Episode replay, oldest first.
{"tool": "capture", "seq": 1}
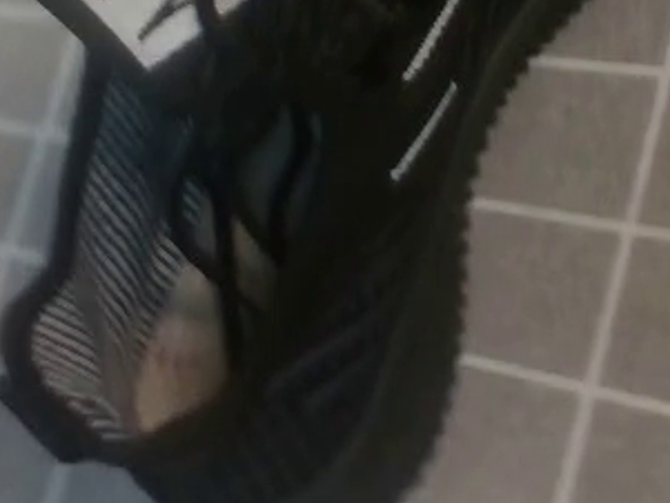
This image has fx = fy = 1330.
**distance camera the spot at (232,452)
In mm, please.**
307 mm

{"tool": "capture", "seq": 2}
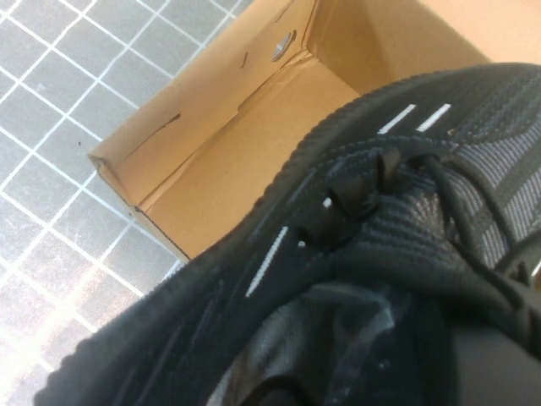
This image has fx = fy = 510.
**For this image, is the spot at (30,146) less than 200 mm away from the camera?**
No

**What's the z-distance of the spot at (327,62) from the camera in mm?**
431 mm

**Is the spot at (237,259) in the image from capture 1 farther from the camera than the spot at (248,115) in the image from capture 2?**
No

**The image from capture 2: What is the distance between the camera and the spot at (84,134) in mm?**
410 mm

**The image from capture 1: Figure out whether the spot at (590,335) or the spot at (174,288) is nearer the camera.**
The spot at (590,335)

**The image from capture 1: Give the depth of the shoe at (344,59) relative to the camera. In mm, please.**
323 mm

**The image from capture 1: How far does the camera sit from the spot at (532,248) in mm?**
329 mm

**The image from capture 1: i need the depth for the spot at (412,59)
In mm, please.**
317 mm

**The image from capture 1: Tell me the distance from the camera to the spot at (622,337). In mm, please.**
313 mm

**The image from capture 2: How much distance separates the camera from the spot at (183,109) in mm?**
322 mm

